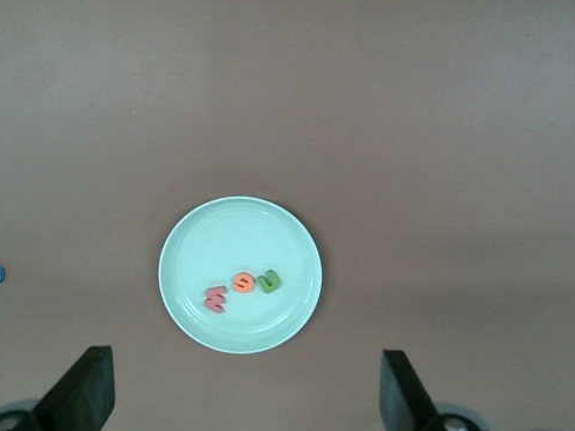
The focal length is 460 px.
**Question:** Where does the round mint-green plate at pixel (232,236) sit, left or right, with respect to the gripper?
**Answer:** Left.

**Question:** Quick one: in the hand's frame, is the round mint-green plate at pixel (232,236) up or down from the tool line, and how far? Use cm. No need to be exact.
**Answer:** The gripper should go 4 centimetres down.

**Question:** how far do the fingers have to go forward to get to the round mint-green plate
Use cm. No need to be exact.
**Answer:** About 40 centimetres, forward only.

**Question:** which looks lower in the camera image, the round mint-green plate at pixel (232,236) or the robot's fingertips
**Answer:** In the camera image, the robot's fingertips appear lower than the round mint-green plate at pixel (232,236).

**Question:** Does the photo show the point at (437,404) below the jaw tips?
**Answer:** Yes.

